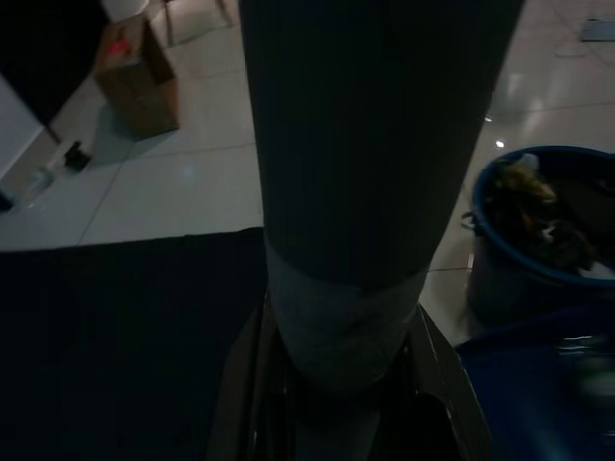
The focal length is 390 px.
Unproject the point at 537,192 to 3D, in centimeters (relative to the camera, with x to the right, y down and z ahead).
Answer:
(34.6, -5.8, 58.0)

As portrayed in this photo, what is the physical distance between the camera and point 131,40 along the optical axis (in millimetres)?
1223

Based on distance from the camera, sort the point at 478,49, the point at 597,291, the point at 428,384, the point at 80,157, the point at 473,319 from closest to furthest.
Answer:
1. the point at 478,49
2. the point at 428,384
3. the point at 597,291
4. the point at 473,319
5. the point at 80,157

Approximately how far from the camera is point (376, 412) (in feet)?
0.25

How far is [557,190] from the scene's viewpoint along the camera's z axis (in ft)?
1.90

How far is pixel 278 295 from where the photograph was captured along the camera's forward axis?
0.206 feet

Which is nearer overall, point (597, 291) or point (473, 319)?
point (597, 291)

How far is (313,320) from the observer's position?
0.06 m

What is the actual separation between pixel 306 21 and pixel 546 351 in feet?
2.46

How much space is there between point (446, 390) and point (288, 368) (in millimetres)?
28

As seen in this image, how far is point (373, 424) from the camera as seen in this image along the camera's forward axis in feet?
0.25

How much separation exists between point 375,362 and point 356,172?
3.5 centimetres

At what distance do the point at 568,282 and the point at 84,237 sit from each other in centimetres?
106.5

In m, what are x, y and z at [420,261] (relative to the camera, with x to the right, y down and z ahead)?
(0.017, 0.005, 0.057)

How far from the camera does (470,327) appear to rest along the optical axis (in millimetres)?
714

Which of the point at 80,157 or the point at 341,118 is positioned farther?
the point at 80,157

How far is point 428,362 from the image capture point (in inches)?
2.80

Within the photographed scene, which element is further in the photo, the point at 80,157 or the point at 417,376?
the point at 80,157

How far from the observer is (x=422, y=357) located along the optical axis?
0.07 m

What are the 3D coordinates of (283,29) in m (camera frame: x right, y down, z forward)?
(-0.003, -0.023, 0.044)

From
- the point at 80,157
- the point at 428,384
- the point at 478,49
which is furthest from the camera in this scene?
the point at 80,157

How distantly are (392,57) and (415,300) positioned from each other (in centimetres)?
3.8
